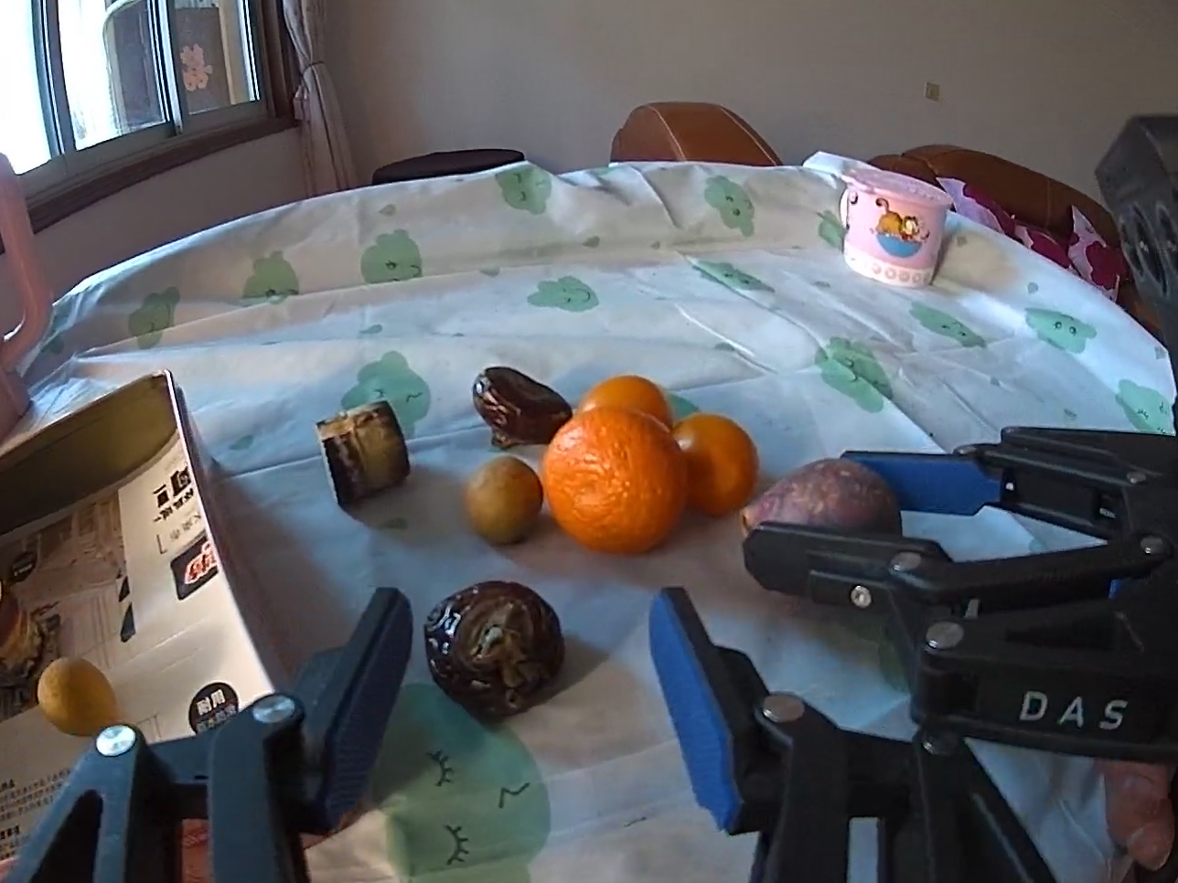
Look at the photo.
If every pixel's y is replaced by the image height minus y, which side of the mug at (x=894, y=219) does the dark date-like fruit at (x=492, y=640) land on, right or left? left
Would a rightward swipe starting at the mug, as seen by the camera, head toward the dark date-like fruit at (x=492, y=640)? no
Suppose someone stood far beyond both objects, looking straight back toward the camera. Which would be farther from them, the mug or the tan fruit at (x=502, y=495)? the tan fruit
